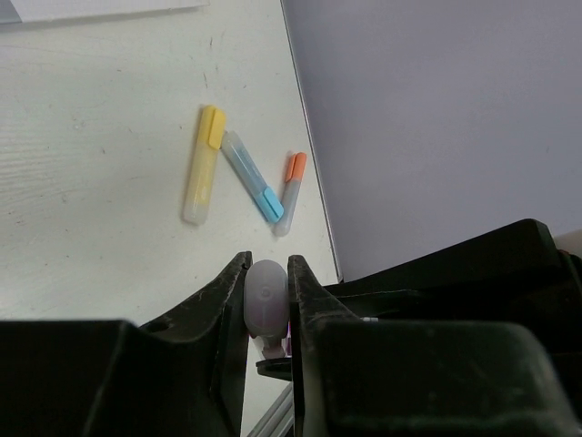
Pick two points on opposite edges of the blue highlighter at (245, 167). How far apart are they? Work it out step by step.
Real span ≈ 11.6 cm
Endpoints: (225, 135), (278, 219)
Apparent span = √((278 − 225)² + (219 − 135)²) = 99 px
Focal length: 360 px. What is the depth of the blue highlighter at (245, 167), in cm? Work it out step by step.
Depth = focal length × real span ÷ apparent span = 360 × 11.6 ÷ 99 = 42.2 cm
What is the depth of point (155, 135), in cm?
30.6
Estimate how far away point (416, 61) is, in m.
0.489
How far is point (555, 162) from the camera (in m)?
0.447
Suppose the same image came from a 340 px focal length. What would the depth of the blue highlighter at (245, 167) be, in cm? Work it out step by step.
Depth = focal length × real span ÷ apparent span = 340 × 11.6 ÷ 99 = 39.8 cm
